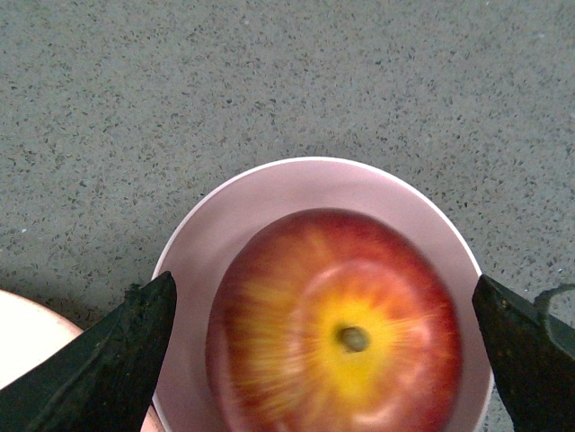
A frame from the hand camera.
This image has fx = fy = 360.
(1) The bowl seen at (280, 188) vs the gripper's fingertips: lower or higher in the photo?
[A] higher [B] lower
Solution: [A]
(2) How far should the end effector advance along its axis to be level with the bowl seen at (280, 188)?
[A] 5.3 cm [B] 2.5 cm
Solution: [A]
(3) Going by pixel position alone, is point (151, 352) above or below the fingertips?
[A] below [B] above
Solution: [A]
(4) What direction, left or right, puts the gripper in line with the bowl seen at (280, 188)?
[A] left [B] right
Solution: [A]
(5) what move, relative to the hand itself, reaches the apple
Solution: right: 0.2 cm / down: 0.1 cm / back: 1.5 cm
